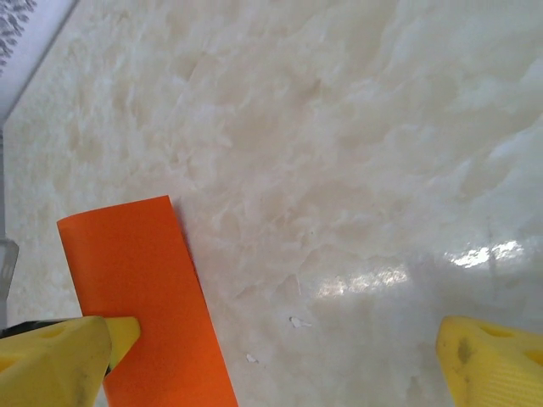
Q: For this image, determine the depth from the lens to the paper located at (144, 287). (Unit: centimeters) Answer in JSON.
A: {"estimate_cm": 26.0}
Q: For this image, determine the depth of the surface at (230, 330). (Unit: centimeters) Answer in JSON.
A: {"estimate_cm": 25.5}
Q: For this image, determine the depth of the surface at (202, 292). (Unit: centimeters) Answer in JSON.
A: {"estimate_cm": 27.9}
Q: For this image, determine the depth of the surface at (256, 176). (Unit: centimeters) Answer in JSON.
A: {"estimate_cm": 24.7}
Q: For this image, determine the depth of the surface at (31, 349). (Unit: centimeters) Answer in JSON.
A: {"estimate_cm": 7.1}
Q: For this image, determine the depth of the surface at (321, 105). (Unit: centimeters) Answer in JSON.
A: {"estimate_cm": 21.5}
